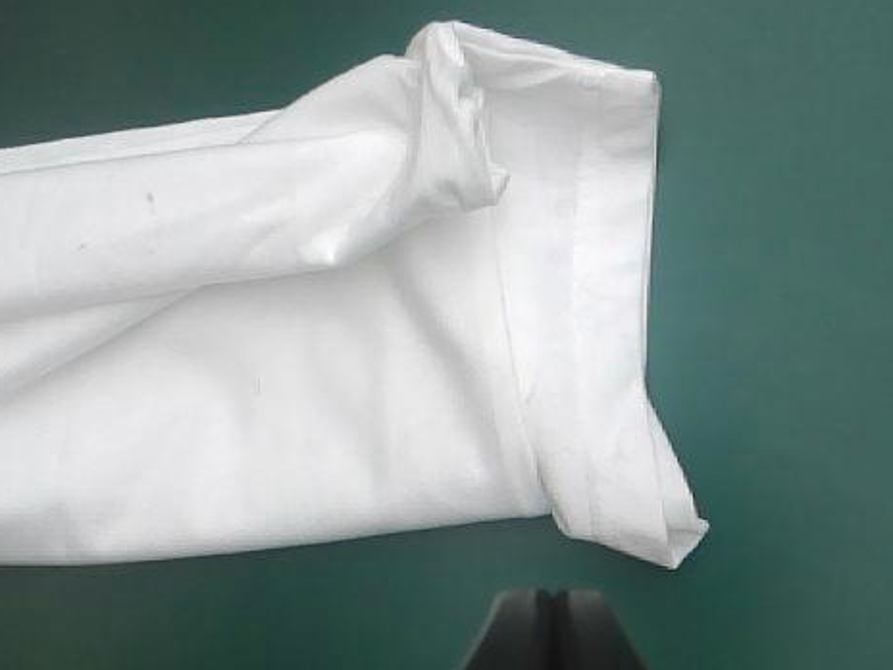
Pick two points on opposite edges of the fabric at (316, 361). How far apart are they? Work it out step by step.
True span ≈ 14.9 cm
Edge pixels: (316, 89), (316, 540)
Span in the image = 540 - 89 = 451 px
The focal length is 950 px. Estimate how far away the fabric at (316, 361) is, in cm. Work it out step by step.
Distance from the camera = focal length × true span / span in the image = 950 × 14.9 / 451 = 31.4 cm
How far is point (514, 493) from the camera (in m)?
0.313
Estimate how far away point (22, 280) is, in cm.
30.9
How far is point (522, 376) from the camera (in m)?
0.313
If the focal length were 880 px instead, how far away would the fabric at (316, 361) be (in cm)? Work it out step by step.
Distance from the camera = focal length × true span / span in the image = 880 × 14.9 / 451 = 29.1 cm
